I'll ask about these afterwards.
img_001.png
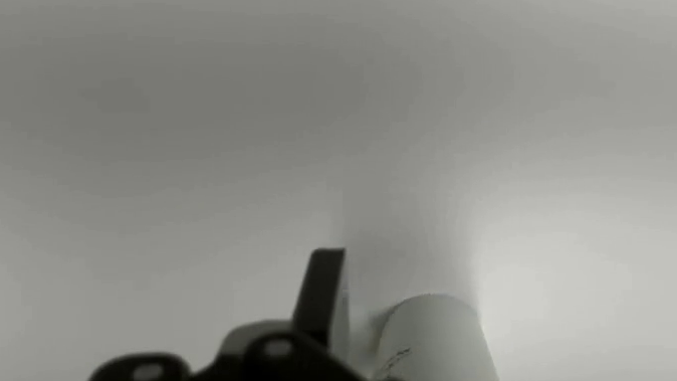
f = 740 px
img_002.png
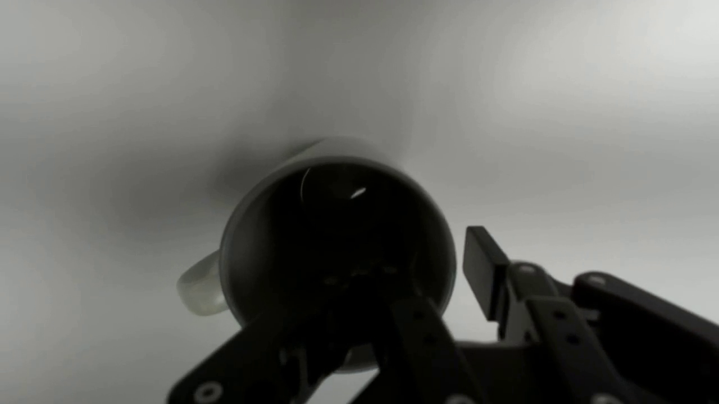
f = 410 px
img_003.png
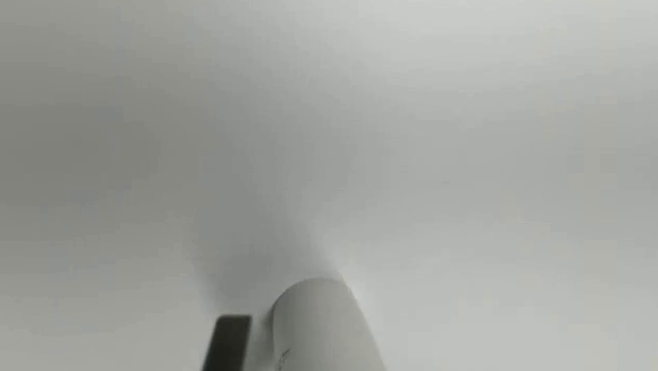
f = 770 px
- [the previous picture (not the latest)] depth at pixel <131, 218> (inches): 10.3
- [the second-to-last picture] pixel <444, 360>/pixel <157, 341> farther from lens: pixel <157, 341>
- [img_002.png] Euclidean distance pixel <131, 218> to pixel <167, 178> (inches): 1.4
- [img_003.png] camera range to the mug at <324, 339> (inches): 19.9
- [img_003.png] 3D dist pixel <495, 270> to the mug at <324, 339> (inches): 6.8
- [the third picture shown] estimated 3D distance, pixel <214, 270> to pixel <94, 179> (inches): 4.3
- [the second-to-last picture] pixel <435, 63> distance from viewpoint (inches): 9.4
